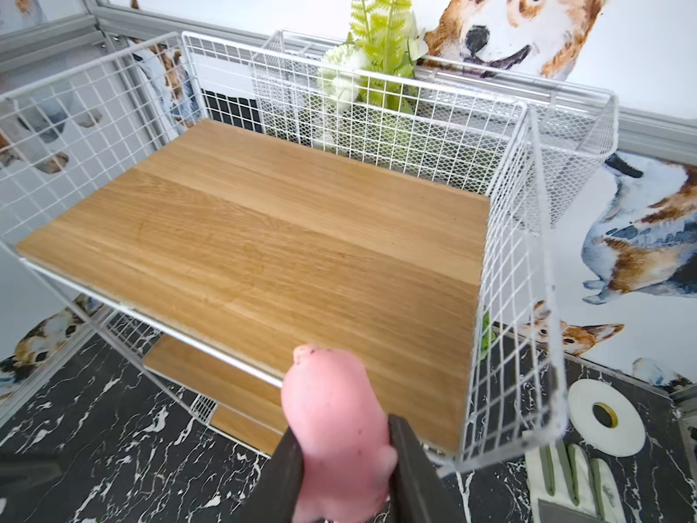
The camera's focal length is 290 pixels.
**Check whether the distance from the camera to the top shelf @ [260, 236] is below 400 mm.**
Yes.

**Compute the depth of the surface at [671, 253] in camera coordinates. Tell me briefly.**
Depth: 428 mm.

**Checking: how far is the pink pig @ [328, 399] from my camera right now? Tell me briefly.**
76 mm.

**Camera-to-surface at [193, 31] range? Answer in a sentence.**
The camera is 460 mm from the surface at [193, 31].

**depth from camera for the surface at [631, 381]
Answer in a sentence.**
The surface at [631, 381] sits about 575 mm away.

